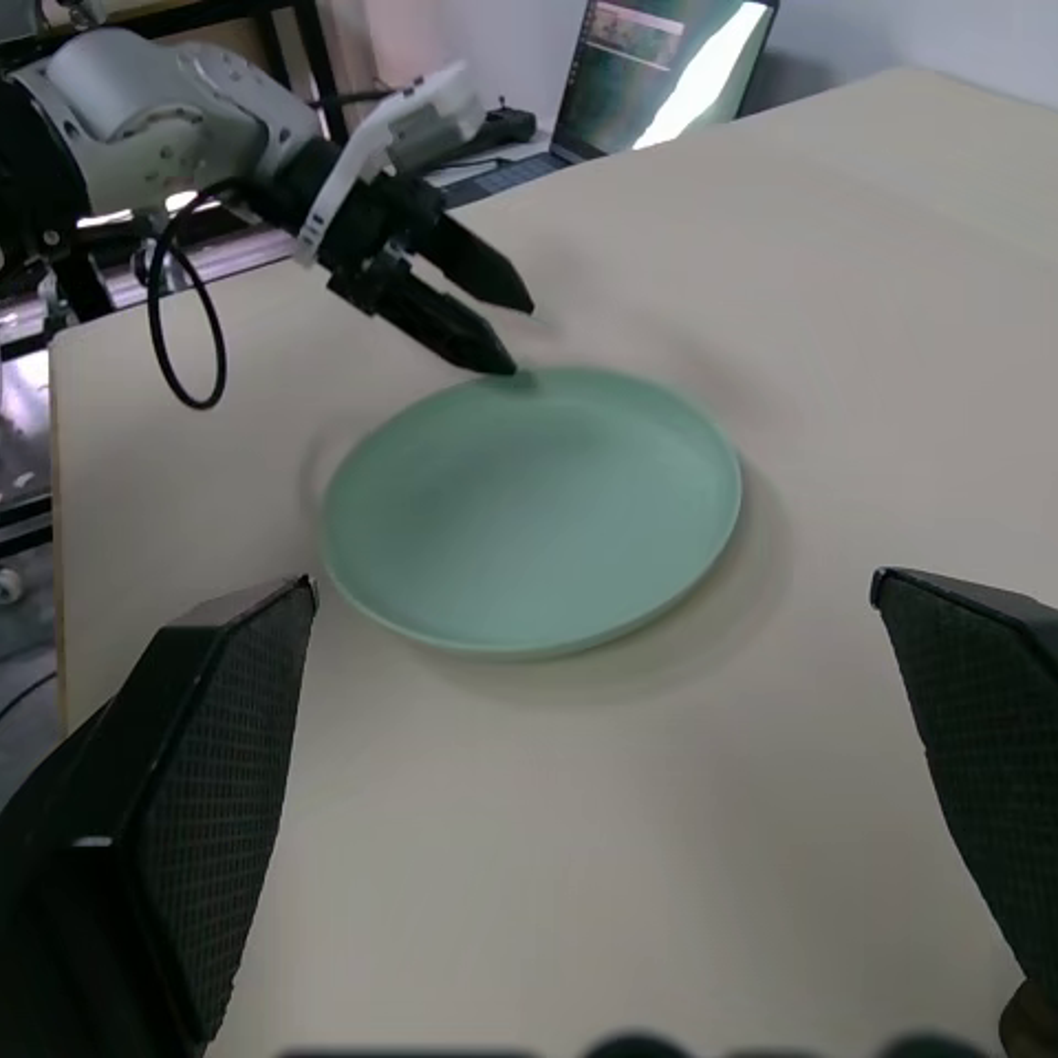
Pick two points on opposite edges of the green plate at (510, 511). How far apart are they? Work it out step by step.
True span: about 18.3 cm
Endpoints: (322, 511), (739, 511)
Span in the image = 739 - 322 = 417 px
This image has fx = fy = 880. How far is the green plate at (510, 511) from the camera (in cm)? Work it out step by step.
Depth = focal length * true span / span in the image = 880 * 18.3 / 417 = 38.6 cm
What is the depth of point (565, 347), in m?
0.50
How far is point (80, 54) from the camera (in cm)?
33.3
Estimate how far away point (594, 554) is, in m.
0.37
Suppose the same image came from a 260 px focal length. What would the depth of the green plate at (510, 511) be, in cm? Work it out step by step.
Depth = focal length * true span / span in the image = 260 * 18.3 / 417 = 11.4 cm
